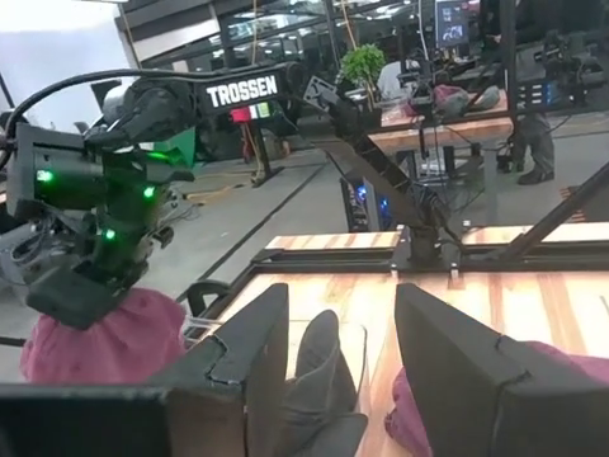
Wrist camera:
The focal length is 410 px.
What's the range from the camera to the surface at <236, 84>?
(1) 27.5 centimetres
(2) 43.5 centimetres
(2)
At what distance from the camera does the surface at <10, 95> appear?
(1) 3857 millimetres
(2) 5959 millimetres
(1)
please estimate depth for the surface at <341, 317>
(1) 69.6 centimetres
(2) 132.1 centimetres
(1)
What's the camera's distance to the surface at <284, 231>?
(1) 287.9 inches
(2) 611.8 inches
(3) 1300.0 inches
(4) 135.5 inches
(4)
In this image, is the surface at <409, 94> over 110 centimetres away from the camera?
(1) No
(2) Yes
(2)
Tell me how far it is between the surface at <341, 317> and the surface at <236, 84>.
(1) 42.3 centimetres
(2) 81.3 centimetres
(1)
